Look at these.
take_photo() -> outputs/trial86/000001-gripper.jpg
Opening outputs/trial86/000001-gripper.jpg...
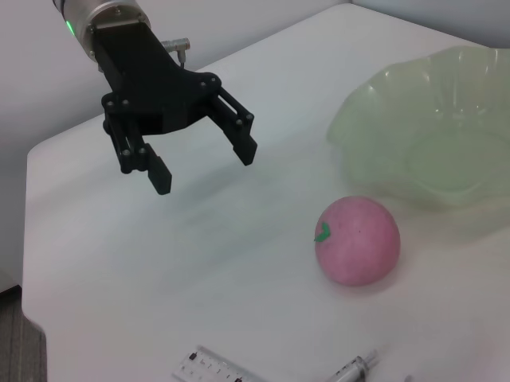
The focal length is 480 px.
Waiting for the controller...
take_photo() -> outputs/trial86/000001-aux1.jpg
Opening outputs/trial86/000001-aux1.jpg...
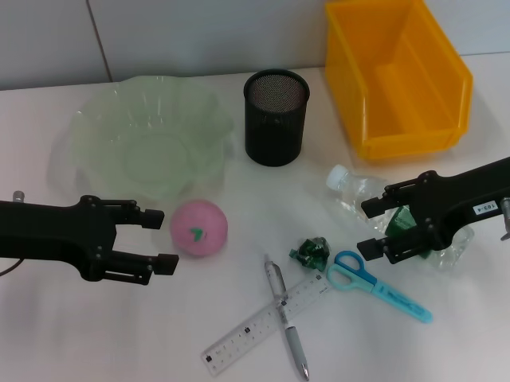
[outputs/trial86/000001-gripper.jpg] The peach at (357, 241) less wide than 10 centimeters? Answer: Yes.
